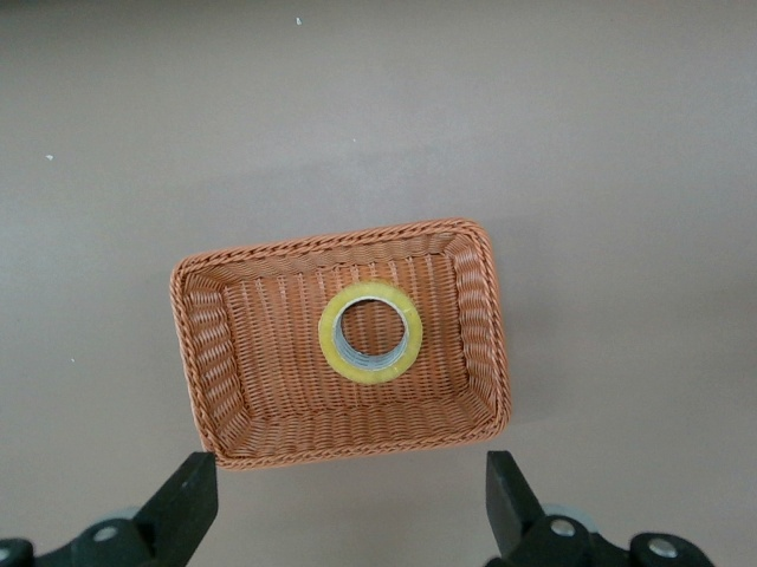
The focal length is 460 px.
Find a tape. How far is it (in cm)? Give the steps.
Location: (358, 366)
Endpoints: (347, 287), (393, 378)
Span in pixels = √((393 - 347)² + (378 - 287)²) = 102 px
Actual span ≈ 11.2 cm
Distance = focal length × actual span / span in pixels = 460 × 11.2 / 102 = 50.5 cm
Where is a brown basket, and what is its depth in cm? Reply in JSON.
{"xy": [272, 406], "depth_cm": 55.8}
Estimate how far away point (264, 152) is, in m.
0.53
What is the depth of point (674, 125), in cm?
51.7
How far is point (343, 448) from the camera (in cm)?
50.7
